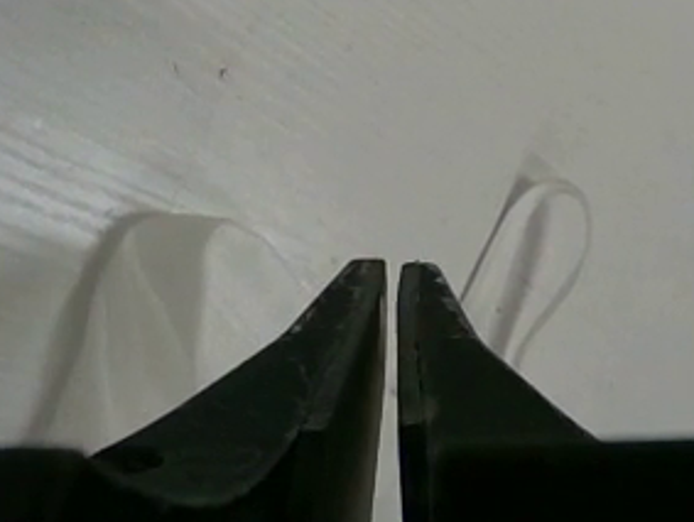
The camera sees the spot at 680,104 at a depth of 310 mm.
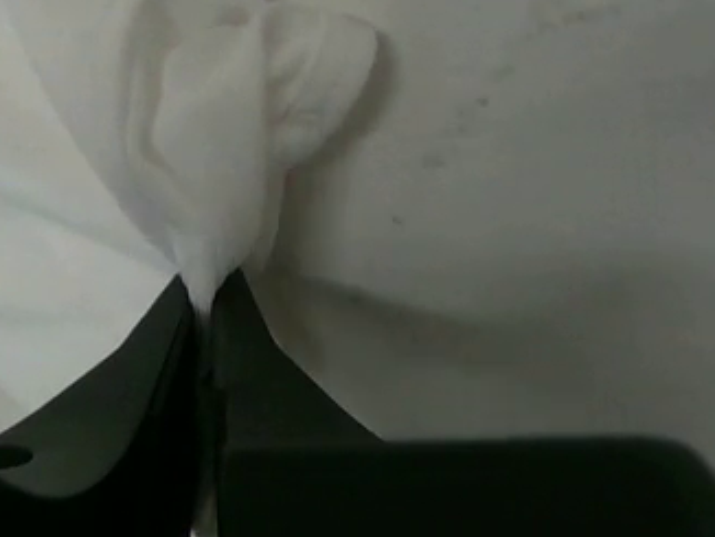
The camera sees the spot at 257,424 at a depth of 84 mm.
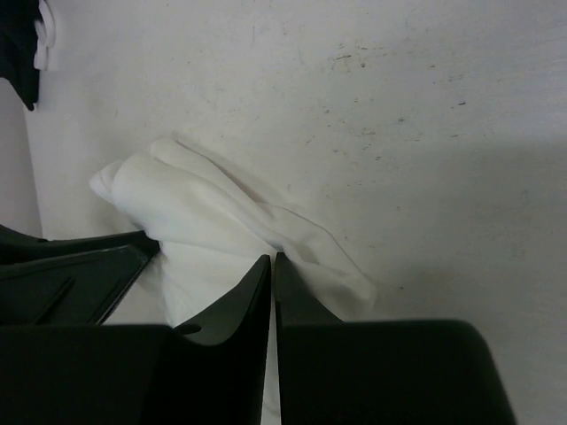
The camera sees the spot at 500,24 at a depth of 89 mm.
